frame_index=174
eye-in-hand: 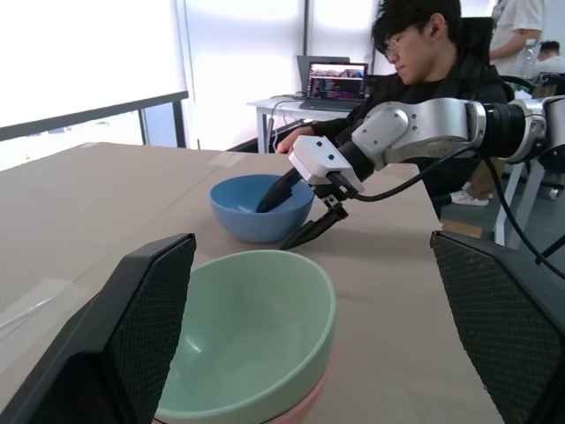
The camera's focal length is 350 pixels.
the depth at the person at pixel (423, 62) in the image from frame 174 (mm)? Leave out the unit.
892

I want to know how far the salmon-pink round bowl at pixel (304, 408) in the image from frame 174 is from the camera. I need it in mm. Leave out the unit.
183

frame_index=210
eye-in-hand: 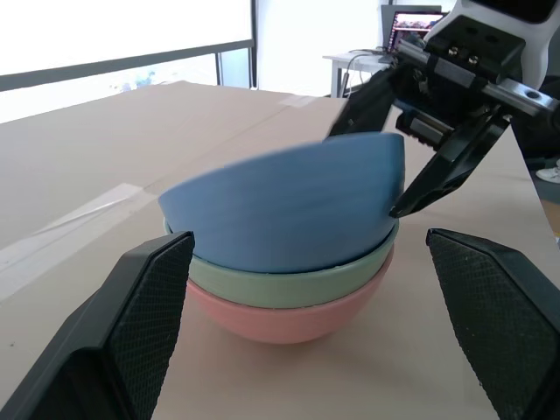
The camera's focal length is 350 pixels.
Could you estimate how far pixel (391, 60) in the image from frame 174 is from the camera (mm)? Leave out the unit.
910

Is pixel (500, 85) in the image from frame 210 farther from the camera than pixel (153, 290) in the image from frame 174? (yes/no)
yes

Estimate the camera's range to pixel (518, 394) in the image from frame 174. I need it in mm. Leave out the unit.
66

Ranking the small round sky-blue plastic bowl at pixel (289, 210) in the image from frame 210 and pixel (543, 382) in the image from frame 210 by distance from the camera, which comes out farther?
small round sky-blue plastic bowl at pixel (289, 210) in the image from frame 210

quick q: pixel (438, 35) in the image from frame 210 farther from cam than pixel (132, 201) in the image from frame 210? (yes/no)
no

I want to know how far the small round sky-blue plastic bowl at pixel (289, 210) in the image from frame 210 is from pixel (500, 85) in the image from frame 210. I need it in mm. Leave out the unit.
116

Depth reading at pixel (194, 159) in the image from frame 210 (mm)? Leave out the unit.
450

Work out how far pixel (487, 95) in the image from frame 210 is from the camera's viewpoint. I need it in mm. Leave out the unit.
159

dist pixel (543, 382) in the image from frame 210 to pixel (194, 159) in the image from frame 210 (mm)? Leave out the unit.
433

